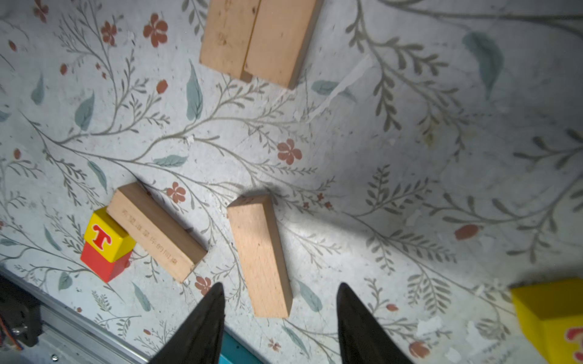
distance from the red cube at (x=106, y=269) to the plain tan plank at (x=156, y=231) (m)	0.07
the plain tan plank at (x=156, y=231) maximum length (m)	0.07
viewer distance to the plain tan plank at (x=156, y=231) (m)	0.14
